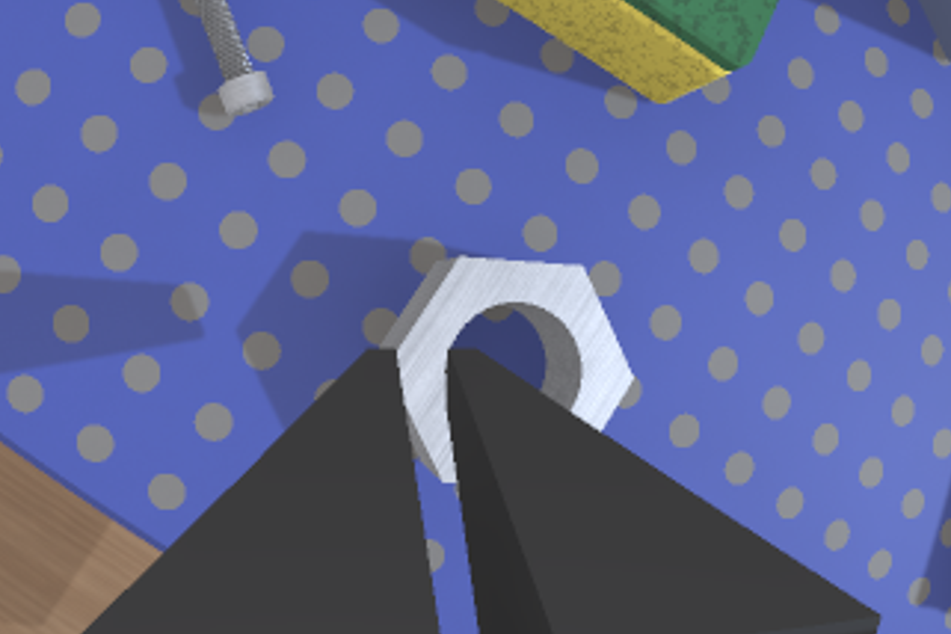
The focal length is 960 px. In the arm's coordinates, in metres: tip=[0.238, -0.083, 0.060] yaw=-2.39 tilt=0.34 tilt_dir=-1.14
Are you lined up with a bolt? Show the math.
Bolt: pixel (226, 39)
Where the gripper would land: (406, 367)
Gap right in the picture: about -0.032 m
Gap up in the picture: about 0.058 m
Picture right, in the arm's axes = (cos(yaw), sin(yaw)) = (cos(-2.39), sin(-2.39)) = (-0.731, -0.683)
Picture up, in the arm's axes = (-sin(yaw), cos(yaw)) = (0.683, -0.731)
Move = gap right * picture right + gap up * picture up = -0.032 * (-0.731, -0.683) + 0.058 * (0.683, -0.731) = (0.063, -0.021) m
Goal = tip + move = (0.238, -0.083) + (0.063, -0.021) = (0.301, -0.104) m
Length of the move = sqrt(0.063^2 + (-0.021)^2) = 0.066 m
Lined up (within 0.02 m)? 0.066 >= 0.02, so no
